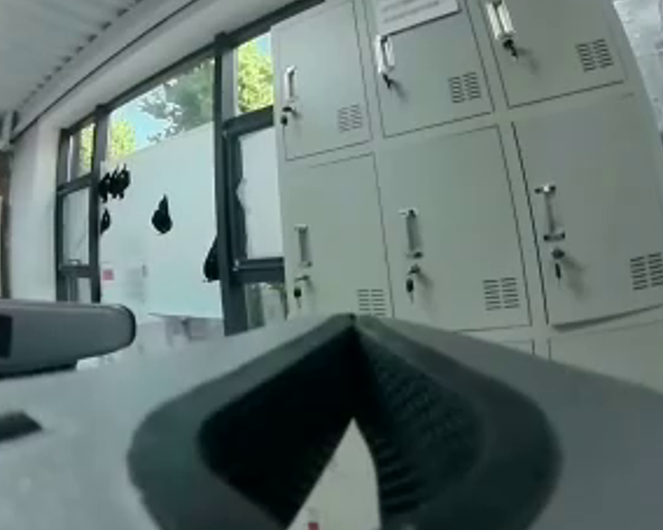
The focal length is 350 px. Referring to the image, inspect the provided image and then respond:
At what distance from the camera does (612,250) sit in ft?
1.871

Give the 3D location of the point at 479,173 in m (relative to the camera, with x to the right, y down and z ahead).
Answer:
(0.308, -0.177, 0.677)

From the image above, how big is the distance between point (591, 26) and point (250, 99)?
1805 mm

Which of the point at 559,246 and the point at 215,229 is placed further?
the point at 215,229

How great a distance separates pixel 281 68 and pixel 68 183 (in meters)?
3.257

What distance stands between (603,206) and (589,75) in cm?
26.9

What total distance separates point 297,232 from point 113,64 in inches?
93.01

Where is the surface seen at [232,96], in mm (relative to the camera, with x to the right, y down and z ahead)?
(-629, -989, 1947)

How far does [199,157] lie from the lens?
6.927 feet

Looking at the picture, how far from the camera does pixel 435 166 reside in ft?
2.364

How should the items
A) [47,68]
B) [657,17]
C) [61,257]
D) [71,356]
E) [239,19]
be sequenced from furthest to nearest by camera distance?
1. [61,257]
2. [47,68]
3. [239,19]
4. [657,17]
5. [71,356]

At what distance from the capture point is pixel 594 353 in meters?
0.618

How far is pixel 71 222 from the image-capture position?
3.076 meters

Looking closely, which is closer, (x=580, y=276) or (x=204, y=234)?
(x=580, y=276)

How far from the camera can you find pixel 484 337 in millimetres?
722

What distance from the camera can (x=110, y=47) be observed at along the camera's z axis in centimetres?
199.8

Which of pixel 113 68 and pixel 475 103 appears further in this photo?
pixel 113 68

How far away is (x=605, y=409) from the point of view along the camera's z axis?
5.6 cm

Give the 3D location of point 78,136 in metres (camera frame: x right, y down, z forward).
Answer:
(-2.611, -1.119, 3.040)

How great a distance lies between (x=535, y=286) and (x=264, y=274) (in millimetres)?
1477

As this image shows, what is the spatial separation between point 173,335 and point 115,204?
1182mm

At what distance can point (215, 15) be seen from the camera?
66.02 inches

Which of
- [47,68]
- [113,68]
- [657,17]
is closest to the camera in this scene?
[657,17]
